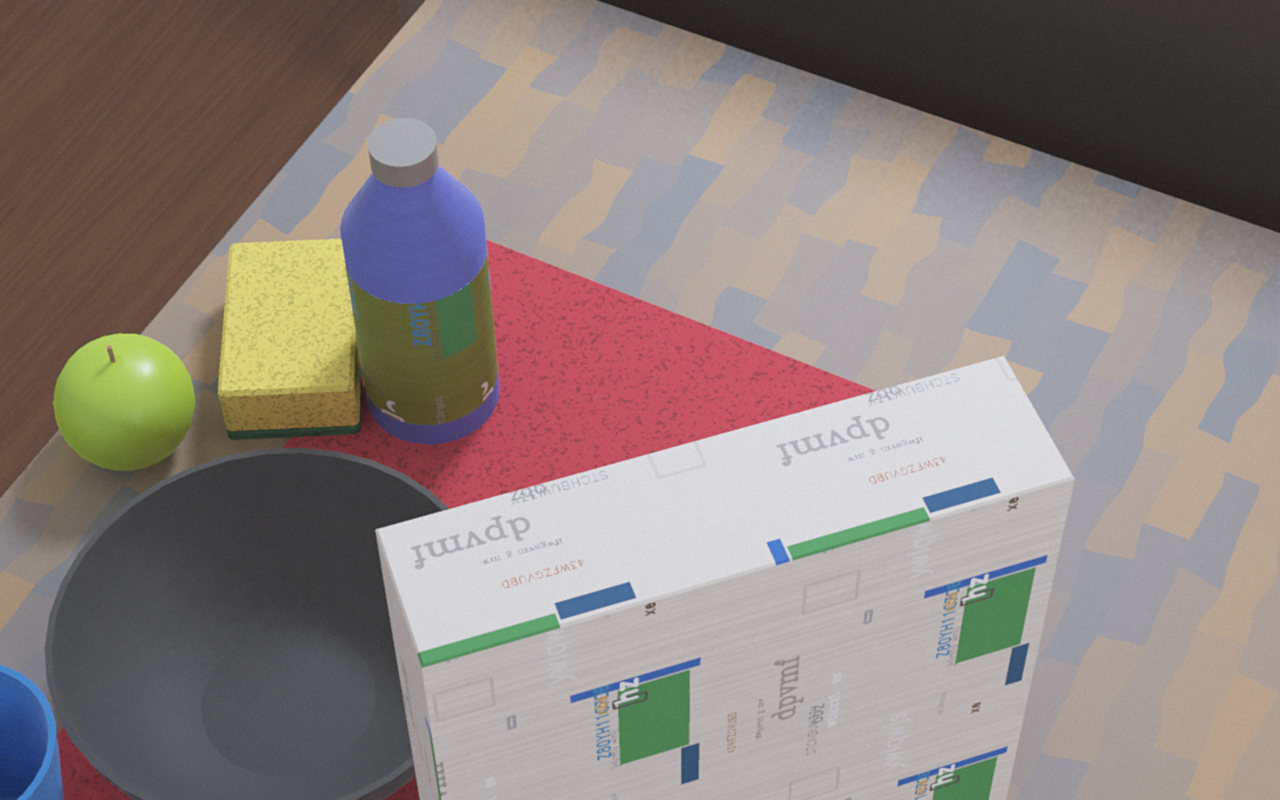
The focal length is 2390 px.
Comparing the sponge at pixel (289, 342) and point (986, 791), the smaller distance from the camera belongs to point (986, 791).
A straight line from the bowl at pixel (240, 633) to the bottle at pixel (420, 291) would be 17 centimeters long.
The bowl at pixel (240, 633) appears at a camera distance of 107 centimeters.
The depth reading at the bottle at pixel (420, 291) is 106 centimeters.
